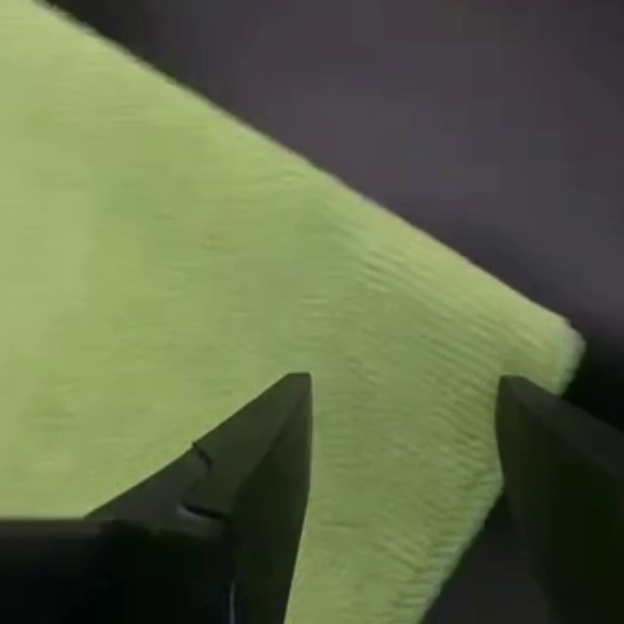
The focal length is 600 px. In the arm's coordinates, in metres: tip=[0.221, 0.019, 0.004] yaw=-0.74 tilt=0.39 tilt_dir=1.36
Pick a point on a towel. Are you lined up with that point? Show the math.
Towel: pixel (546, 344)
Going straight down, the gripper lands at: (420, 379)
Gap right in the picture ≈ 0.026 m
Gap up in the picture ≈ 0.007 m
Picture right, in the arm's axes = (cos(yaw), sin(yaw)) = (cos(-0.74), sin(-0.74)) = (0.738, -0.674)
Picture up, in the arm's axes = (-sin(yaw), cos(yaw)) = (0.674, 0.738)
Move = gap right × picture right + gap up × picture up = 0.026 × (0.738, -0.674) + 0.007 × (0.674, 0.738) = (0.024, -0.012) m
Goal = tip + move = (0.221, 0.019) + (0.024, -0.012) = (0.245, 0.007) m
Distance to move = √(0.024² + (-0.012)²) = 0.027 m
Lined up (within 0.02 m)? 0.027 ≥ 0.02, so no
